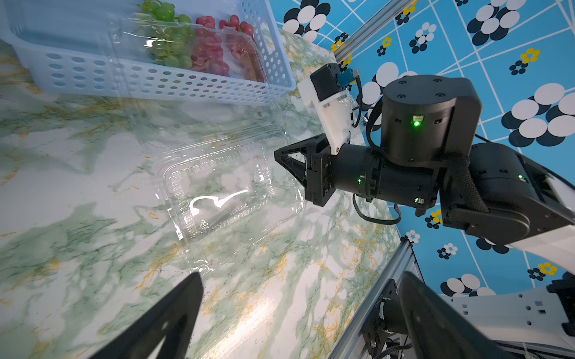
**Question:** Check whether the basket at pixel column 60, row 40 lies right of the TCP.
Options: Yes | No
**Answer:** No

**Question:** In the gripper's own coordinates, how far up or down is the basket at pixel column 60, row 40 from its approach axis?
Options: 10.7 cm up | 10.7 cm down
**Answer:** 10.7 cm up

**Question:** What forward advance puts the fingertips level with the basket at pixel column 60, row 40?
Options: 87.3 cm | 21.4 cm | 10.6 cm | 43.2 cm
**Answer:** 21.4 cm

